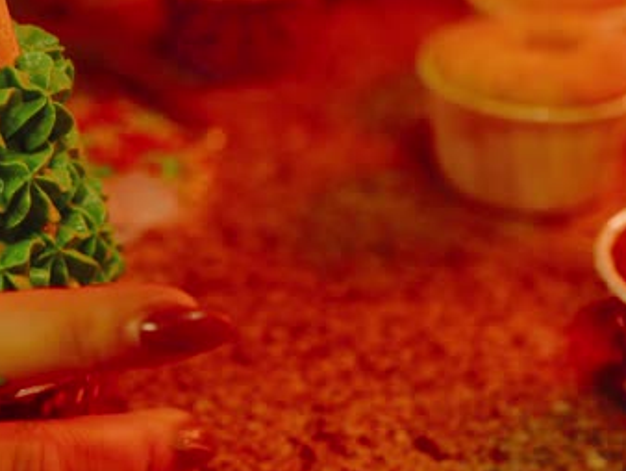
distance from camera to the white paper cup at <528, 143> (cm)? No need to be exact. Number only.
48

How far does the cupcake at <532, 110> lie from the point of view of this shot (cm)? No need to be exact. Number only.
47

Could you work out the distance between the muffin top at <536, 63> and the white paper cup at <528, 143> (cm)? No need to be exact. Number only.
2

